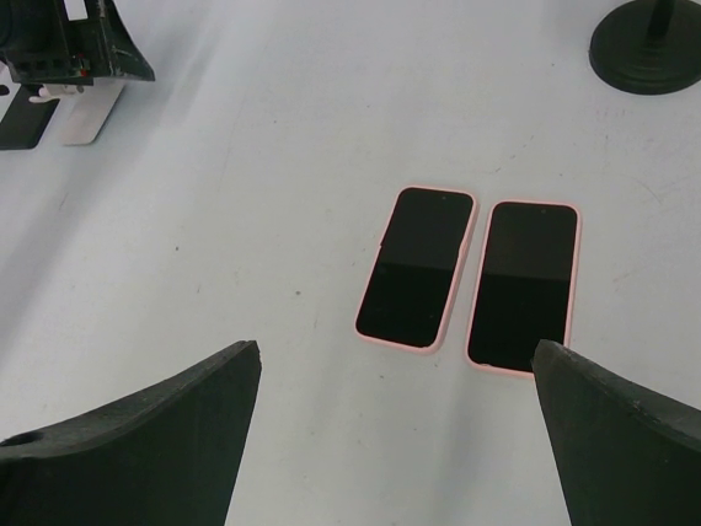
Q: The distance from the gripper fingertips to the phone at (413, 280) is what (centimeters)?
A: 25.5 centimeters
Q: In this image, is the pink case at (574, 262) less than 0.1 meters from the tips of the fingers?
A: nope
